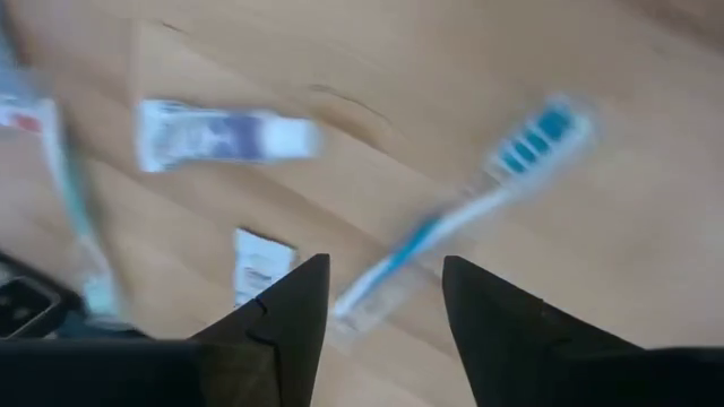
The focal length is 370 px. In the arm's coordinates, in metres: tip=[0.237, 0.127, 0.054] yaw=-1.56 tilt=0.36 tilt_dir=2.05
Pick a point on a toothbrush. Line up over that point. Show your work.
Toothbrush: pixel (454, 226)
Spot straight below the gripper: (430, 177)
Error right in the image ≈ 0.013 m
Error up in the image ≈ -0.020 m
Image right, in the arm's axes = (cos(yaw), sin(yaw)) = (cos(-1.56), sin(-1.56)) = (0.011, -1.000)
Image up, in the arm's axes = (-sin(yaw), cos(yaw)) = (1.000, 0.011)
Move = error right · image right + error up · image up = 0.013 · (0.011, -1.000) + (-0.020) · (1.000, 0.011) = (-0.020, -0.013) m
Goal = tip + move = (0.237, 0.127) + (-0.020, -0.013) = (0.217, 0.114) m
Distance to move = √((-0.020)² + (-0.013)²) = 0.024 m
Already lined up (within 0.02 m)? 0.024 ≥ 0.02, so no
